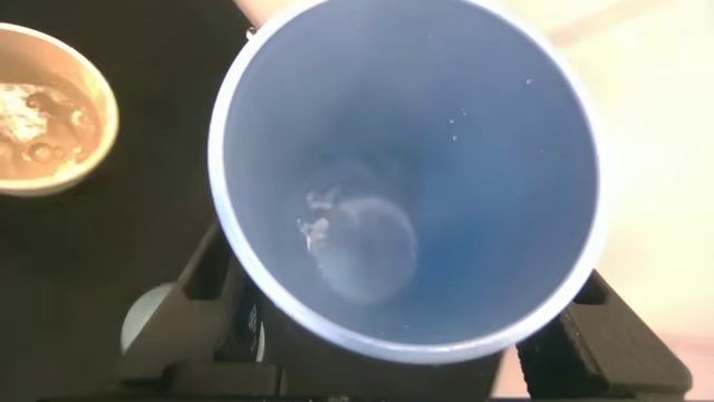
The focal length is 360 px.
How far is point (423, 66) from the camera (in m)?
0.103
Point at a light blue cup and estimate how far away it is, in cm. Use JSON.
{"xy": [405, 161], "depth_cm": 13.2}
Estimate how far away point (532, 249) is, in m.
0.087
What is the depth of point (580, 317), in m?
0.074
